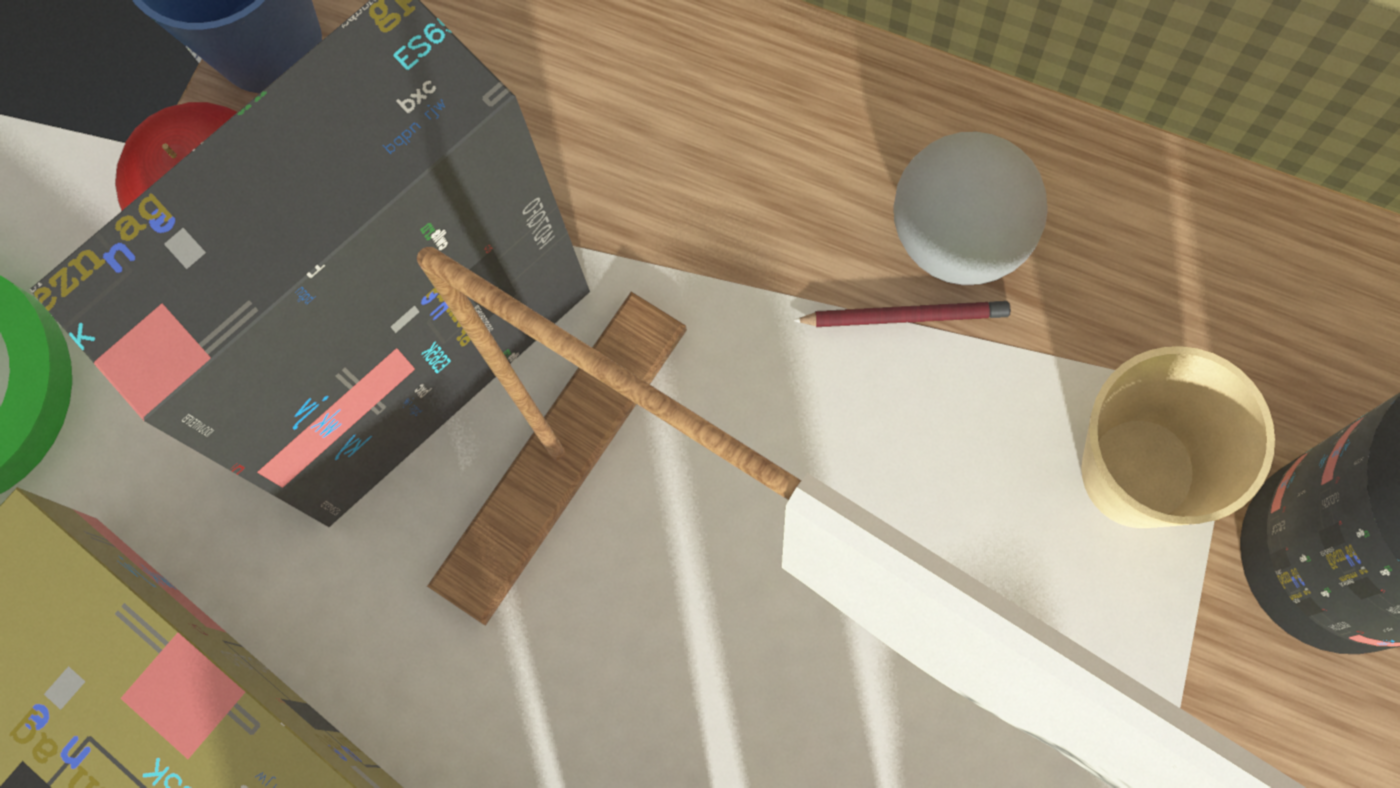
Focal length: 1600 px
Could you check if the box near x=317, y=266 is closer to the camera than 40 cm? True or false?

False.

Tell me if the pen near x=907, y=314 is nearer to the camera than 57 cm. True or false?

False.

Guess how far the spot at pixel x=1227, y=148 is from the lens. Roughly is fine.

From where the picture was taken, the spot at pixel x=1227, y=148 is about 103 cm away.

